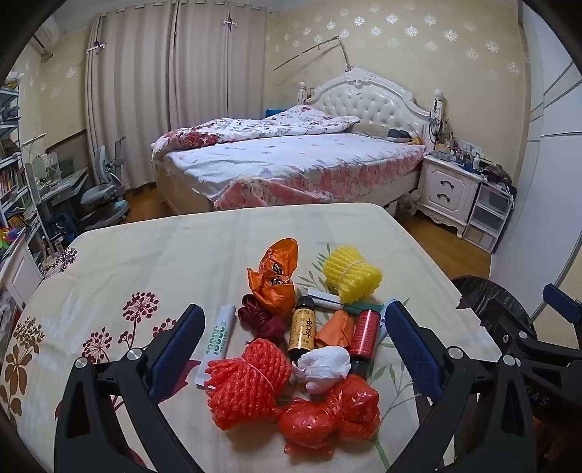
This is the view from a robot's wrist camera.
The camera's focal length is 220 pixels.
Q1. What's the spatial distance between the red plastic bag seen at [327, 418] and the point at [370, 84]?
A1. 2660 millimetres

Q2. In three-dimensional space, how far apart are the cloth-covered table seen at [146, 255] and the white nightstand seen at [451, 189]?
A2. 1948 millimetres

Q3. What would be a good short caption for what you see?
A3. Colorful crumpled bundles on a bedroom table

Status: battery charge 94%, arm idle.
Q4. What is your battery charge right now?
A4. My battery charge is 94%.

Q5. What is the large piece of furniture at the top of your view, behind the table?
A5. It's a bed with a white tufted headboard.

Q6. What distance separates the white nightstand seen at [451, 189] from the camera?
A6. 1441 millimetres

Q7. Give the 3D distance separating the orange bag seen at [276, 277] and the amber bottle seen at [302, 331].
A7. 67 millimetres

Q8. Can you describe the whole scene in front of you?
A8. I'm looking at a pale table with a floral pattern, with a cluster of crumpled red, orange, yellow and white bundles and some slim cylindrical items on it. My black gripper fingers frame the view from both sides. Behind the table is a bedroom with a bed, long curtains and a desk area on the left.

